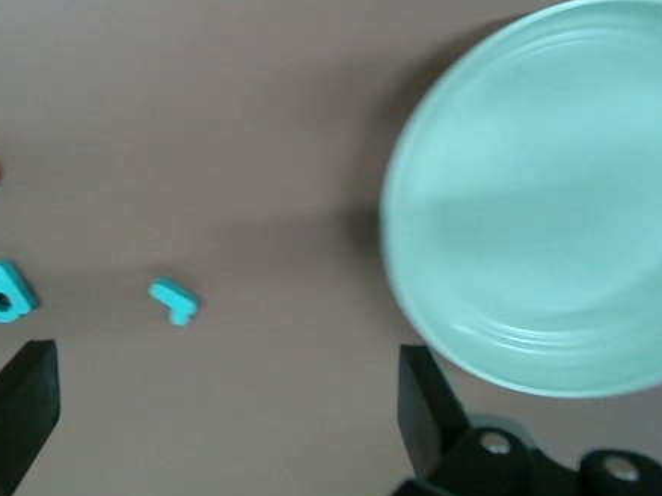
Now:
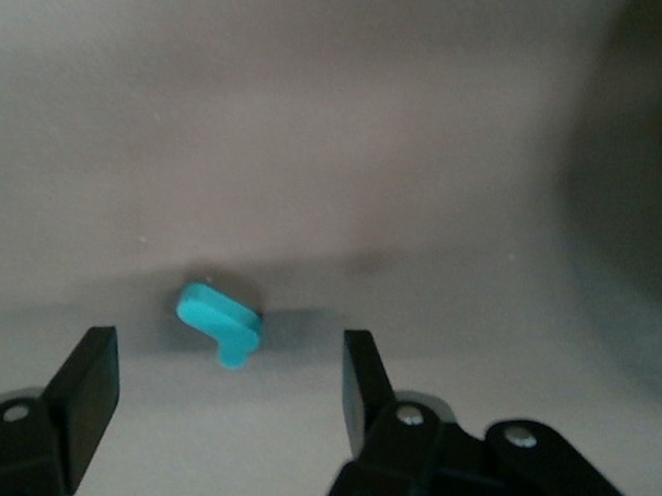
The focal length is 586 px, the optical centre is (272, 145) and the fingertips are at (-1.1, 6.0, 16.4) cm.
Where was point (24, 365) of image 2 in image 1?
[62, 326]
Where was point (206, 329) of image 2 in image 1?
[165, 301]
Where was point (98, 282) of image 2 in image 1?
[108, 274]
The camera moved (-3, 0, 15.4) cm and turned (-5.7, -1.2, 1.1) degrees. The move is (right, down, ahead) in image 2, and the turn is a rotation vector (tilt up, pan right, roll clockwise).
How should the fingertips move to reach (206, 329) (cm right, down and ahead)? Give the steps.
Match in image 1: (165, 301)
Lens distortion: small
With the camera's turn undone = (165, 301) rotated by (5.7, 1.2, -1.1) degrees = (182, 241)
Disparity in y = 241 − 329 = -88 px
Pixels from centre = 241 − 145 = 96 px
Depth = (focal length × move down − pixels from centre × move ahead) ÷ disparity = (586 × 0 − 96 × 15.4) ÷ (-88) = (0 − 1478.4) ÷ (-88) = -1478.4 ÷ (-88) = 16.8 cm
Right of the camera = (x − centre x) × depth ÷ focal length = (206 − 272) × 16.8 ÷ 586 = -1.9 cm
Down from the camera = (y − centre y) × depth ÷ focal length = (329 − 145) × 16.8 ÷ 586 = 5.3 cm
From the fingertips = (right, down, depth) − fingertips = (-1.9, 5.3, 16.8) − (-1.1, 6.0, 16.4) = (-0.8, -0.7, 0.4) cm
Between the fingers? maybe
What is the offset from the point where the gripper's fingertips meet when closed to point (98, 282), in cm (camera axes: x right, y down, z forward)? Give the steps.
Match in image 1: (108, 274)
Lens distortion: small
With the camera's turn undone = (108, 274) rotated by (5.7, 1.2, -1.1) degrees = (126, 216)
Disparity in y = 216 − 282 = -66 px
Pixels from centre = 216 − 145 = 71 px
Depth = (focal length × move down − pixels from centre × move ahead) ÷ disparity = (586 × 0 − 71 × 15.4) ÷ (-66) = (0 − 1093.4) ÷ (-66) = -1093.4 ÷ (-66) = 16.6 cm
Right of the camera = (x − centre x) × depth ÷ focal length = (98 − 272) × 16.6 ÷ 586 = -4.9 cm
Down from the camera = (y − centre y) × depth ÷ focal length = (282 − 145) × 16.6 ÷ 586 = 3.9 cm
From the fingertips = (right, down, depth) − fingertips = (-4.9, 3.9, 16.6) − (-1.1, 6.0, 16.4) = (-3.8, -2.1, 0.2) cm
Between the fingers? no
